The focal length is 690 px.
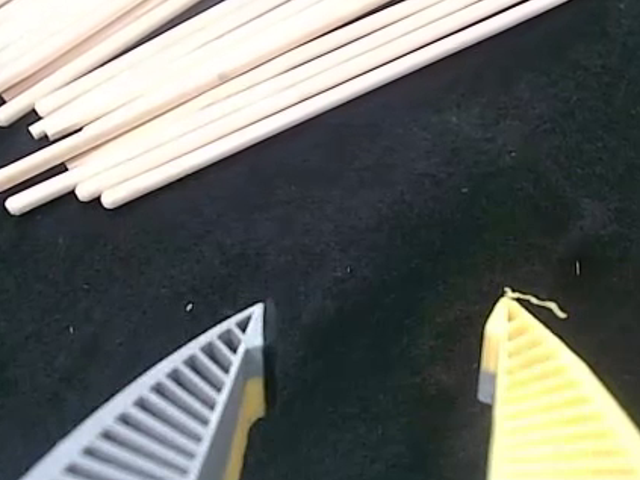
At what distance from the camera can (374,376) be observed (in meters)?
0.189

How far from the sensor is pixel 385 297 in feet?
0.644

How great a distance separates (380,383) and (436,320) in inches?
0.95

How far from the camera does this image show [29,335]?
0.186 m

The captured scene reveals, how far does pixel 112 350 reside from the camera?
187 mm

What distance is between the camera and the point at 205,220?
201mm

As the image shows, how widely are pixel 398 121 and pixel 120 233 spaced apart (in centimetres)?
9.2

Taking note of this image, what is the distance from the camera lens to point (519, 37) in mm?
230

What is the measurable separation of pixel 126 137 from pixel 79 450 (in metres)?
0.133

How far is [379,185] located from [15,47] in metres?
0.121

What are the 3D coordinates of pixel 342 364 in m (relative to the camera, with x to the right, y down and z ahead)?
(0.006, 0.034, 0.189)

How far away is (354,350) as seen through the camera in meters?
0.191

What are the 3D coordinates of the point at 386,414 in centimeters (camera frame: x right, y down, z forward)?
(1.8, 4.6, 18.6)

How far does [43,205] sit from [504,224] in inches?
5.35

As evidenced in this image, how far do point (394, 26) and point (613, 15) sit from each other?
77 mm

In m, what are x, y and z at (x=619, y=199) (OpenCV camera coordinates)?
(0.091, -0.013, 0.212)

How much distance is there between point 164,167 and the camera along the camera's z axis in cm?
20.3

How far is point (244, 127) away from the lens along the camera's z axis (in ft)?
0.690
